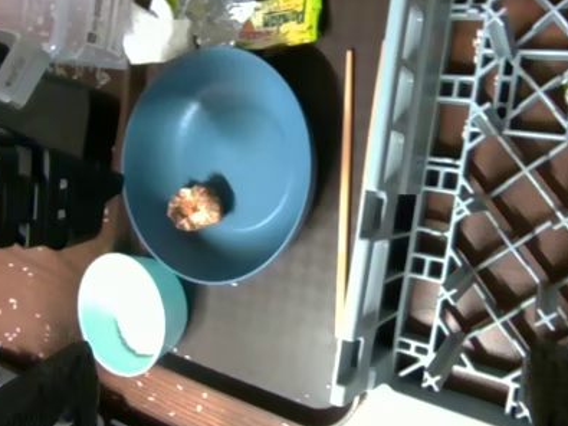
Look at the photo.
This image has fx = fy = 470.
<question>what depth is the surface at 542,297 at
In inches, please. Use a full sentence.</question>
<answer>From the viewpoint of this photo, the surface at 542,297 is 11.5 in away.</answer>
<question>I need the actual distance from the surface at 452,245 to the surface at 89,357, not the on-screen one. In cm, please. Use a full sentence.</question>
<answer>The actual distance between the surface at 452,245 and the surface at 89,357 is close to 29.0 cm.</answer>
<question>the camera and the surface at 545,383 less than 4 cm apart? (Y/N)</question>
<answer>N</answer>
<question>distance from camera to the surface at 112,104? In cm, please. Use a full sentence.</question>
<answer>The distance between the lens and the surface at 112,104 is 51.9 cm.</answer>
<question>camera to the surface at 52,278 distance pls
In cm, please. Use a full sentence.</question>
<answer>The surface at 52,278 sits 59.7 cm from the camera.</answer>
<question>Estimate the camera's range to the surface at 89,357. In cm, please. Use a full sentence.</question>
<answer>The surface at 89,357 lies at roughly 9.1 cm from the camera.</answer>
